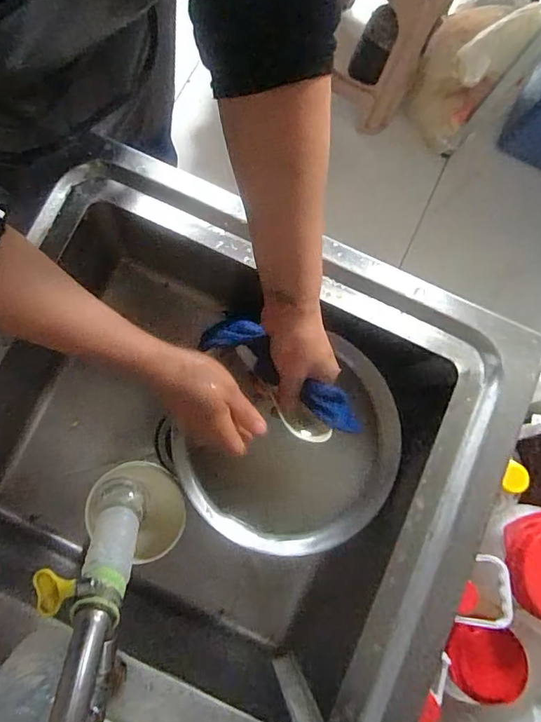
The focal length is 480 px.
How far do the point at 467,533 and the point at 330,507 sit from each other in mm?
147

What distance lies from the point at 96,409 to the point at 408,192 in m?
1.18

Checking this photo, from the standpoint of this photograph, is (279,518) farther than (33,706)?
Yes

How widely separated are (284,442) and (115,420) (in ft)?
0.83

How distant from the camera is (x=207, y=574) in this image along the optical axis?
69.0 cm

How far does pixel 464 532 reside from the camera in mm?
530

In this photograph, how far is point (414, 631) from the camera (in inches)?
20.08

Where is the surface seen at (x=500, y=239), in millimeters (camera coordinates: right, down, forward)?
(678, -377, 1546)

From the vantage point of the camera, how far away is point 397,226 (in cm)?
149.7

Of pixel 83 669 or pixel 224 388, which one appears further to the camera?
pixel 224 388

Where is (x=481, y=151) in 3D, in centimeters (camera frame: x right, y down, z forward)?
(59.5, -61.8, 146.3)

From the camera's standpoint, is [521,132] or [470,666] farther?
[521,132]

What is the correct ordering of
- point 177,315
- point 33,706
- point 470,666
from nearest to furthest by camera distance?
point 33,706, point 177,315, point 470,666

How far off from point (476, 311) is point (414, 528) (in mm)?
245

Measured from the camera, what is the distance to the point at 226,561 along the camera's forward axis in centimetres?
70.2

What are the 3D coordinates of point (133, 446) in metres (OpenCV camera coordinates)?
(-0.206, 0.123, 0.688)

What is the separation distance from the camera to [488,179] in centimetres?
149.5

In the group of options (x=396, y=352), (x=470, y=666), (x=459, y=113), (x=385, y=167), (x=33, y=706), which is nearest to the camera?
(x=33, y=706)

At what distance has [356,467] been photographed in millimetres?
613

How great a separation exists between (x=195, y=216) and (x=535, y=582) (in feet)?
2.29

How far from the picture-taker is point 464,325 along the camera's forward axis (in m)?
0.56

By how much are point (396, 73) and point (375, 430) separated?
3.433ft

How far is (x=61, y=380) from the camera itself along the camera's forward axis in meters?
0.67
